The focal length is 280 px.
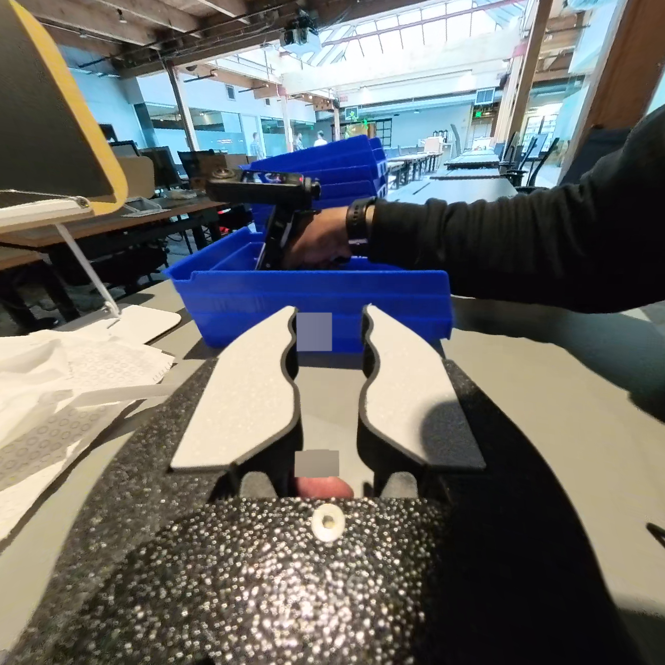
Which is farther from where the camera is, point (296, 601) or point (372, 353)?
point (372, 353)

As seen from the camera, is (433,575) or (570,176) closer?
(433,575)

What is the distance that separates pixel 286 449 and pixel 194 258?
1.061 ft

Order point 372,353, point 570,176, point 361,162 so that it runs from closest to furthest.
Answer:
1. point 372,353
2. point 361,162
3. point 570,176

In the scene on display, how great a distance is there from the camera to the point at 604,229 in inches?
9.89

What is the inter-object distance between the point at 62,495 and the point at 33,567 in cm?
4.5

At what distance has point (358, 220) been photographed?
0.319 m

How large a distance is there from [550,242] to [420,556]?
1.088 ft

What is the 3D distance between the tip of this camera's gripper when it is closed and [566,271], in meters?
0.275

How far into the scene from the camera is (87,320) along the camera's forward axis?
42.3 centimetres

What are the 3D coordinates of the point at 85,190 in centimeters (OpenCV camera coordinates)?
(-32.7, -18.8, 36.9)

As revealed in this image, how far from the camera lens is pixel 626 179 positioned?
9.19 inches

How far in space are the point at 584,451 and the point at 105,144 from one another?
636 millimetres

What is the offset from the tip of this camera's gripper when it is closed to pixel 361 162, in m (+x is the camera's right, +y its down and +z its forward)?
(0.056, -0.319, 0.398)

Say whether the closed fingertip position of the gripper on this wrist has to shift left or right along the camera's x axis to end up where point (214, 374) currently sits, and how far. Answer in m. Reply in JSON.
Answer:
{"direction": "left", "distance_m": 0.036}

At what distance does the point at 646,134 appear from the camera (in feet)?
0.741

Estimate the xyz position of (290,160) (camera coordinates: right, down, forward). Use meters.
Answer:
(-0.086, -0.350, 0.568)

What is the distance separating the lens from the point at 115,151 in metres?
1.992

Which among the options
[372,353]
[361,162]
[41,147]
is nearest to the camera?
[372,353]

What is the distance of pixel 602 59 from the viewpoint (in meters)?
1.067

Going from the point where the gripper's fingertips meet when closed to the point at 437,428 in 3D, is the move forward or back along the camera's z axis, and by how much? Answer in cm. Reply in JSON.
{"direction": "back", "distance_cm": 7.3}

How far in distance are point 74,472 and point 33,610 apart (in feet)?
0.290

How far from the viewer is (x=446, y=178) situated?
9.448 feet

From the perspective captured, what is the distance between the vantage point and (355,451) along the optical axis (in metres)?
0.212

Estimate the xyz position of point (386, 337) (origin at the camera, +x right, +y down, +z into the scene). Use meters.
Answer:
(0.020, 0.002, 0.103)
